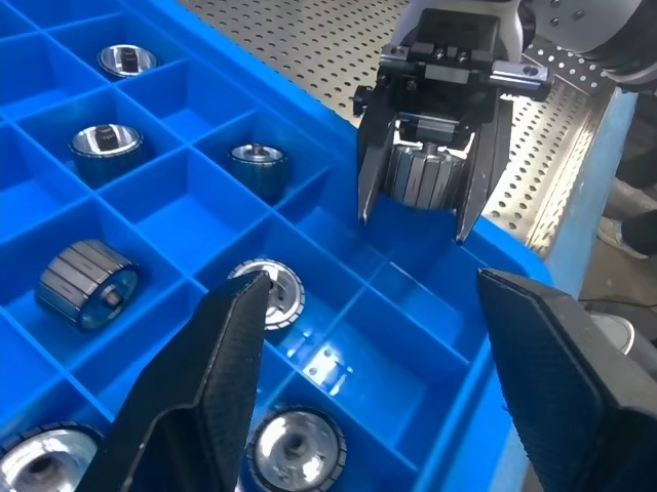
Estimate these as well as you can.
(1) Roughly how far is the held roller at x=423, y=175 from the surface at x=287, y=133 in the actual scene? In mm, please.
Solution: Approx. 89 millimeters.
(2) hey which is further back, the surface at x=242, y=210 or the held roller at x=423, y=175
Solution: The surface at x=242, y=210.
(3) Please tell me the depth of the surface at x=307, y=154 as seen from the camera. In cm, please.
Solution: Approx. 22.4 centimeters.
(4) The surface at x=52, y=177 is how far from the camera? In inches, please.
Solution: Approx. 7.3 inches.
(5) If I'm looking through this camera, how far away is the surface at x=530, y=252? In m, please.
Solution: Approx. 0.196 meters.
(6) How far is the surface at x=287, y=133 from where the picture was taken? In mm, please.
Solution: Approx. 224 millimeters.
